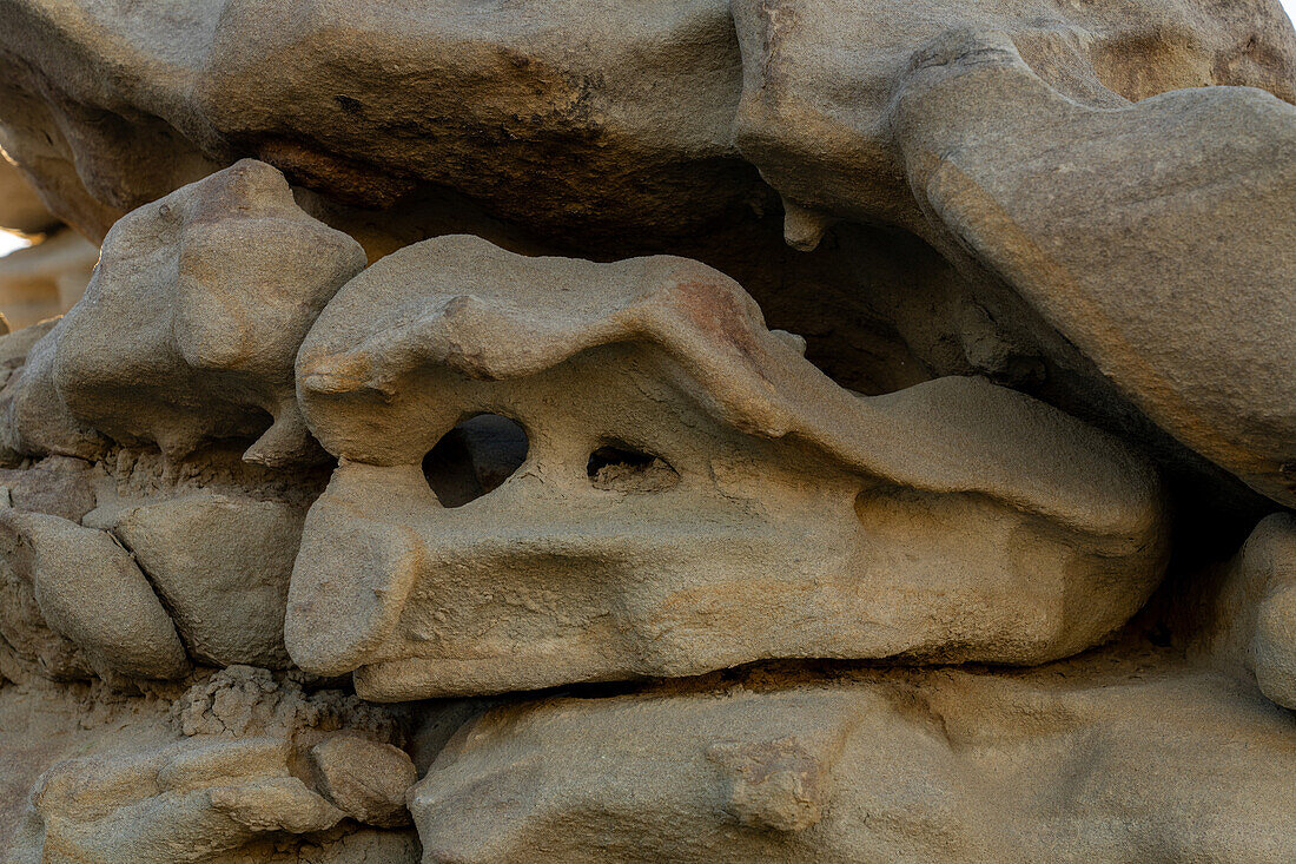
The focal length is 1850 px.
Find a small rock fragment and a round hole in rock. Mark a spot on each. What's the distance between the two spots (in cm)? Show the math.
Small rock fragment: at (364, 778), depth ≈ 183.8 cm
Round hole in rock: at (475, 459), depth ≈ 207.2 cm
Gap in the image plane ≈ 32.7 cm
Depth gap = 207.2 - 183.8 = 23.4 cm
Distance = √(gap in the image plane² + depth gap²) = √(32.7² + 23.4²) = 40.2 cm
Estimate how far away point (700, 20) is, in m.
1.980
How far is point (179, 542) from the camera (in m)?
1.964
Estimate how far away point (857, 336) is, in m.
2.223
